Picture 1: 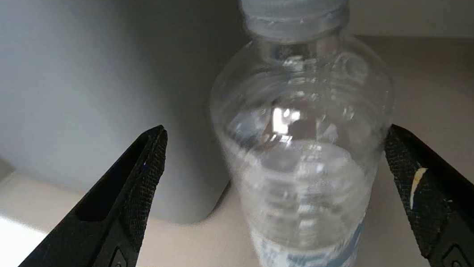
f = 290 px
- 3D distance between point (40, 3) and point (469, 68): 38.3 centimeters
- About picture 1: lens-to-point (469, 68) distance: 30.4 centimeters
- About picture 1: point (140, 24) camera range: 13.6 centimeters
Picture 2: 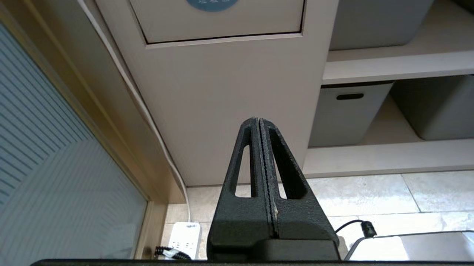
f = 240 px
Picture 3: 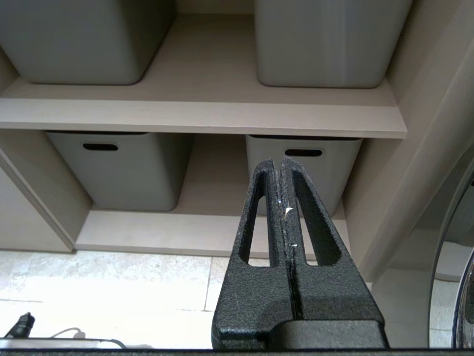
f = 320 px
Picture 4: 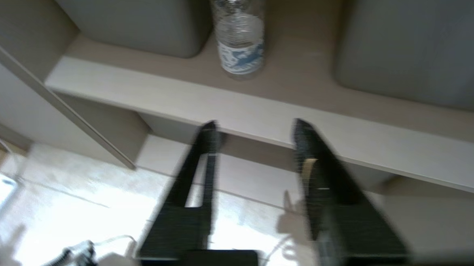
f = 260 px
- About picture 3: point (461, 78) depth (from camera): 36.9 centimeters
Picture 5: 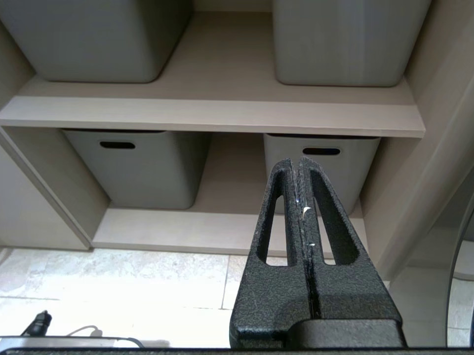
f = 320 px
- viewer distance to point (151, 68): 60.0 centimeters
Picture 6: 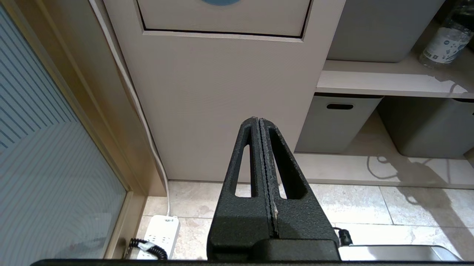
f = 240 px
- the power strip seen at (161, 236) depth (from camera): 76.3 centimeters
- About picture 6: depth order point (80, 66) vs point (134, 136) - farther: Point (134, 136)
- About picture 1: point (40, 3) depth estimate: 11.4 centimeters
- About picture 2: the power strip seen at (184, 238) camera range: 78.7 centimeters
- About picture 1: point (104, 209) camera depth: 7.7 centimeters
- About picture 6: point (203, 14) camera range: 42.9 centimeters
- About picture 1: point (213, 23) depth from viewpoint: 17.8 centimeters
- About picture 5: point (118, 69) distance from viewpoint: 59.6 centimeters
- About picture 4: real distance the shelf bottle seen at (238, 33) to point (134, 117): 49.5 centimeters
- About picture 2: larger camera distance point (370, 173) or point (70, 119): Point (370, 173)
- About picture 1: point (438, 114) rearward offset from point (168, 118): 9.9 centimeters
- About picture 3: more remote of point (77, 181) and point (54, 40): Point (77, 181)
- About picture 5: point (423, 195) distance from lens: 52.3 centimeters
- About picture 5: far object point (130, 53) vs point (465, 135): Point (130, 53)
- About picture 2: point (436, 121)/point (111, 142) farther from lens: Point (436, 121)
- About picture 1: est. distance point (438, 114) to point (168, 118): 25.3 centimeters
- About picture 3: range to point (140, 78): 61.7 centimeters
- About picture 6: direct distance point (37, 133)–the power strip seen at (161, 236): 49.8 centimeters
